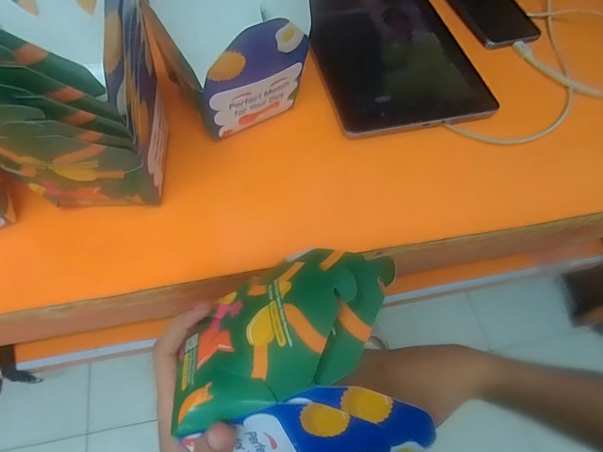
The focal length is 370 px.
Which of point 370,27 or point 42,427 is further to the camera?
point 42,427

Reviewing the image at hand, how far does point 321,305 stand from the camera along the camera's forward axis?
208 millimetres

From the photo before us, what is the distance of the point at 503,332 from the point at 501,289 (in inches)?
5.11

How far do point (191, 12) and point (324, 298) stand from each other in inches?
11.73

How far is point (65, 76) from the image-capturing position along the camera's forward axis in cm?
18.9

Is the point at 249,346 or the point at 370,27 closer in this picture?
the point at 249,346

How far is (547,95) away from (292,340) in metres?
0.418

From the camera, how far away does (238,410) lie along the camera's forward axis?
0.633 feet

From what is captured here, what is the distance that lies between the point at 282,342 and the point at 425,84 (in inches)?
12.40

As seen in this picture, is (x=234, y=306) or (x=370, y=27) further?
(x=370, y=27)

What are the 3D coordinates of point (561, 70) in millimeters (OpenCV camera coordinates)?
(292, -172, 448)

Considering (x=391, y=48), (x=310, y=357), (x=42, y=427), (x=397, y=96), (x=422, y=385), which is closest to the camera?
(x=310, y=357)

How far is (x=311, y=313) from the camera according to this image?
20.7 cm

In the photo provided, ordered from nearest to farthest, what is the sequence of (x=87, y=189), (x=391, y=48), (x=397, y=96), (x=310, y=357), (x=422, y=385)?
1. (x=310, y=357)
2. (x=422, y=385)
3. (x=87, y=189)
4. (x=397, y=96)
5. (x=391, y=48)

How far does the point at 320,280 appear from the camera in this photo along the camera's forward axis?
0.222 m

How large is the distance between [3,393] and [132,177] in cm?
103.7

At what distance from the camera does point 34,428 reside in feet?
2.915

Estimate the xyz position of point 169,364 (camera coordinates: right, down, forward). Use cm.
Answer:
(-8.8, 9.2, 23.6)

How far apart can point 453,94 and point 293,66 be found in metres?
0.173

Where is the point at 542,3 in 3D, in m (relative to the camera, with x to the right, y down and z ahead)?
(0.303, -0.278, 0.508)

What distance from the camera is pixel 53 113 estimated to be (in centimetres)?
20.0

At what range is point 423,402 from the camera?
217mm

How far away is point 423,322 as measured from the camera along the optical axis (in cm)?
117.1
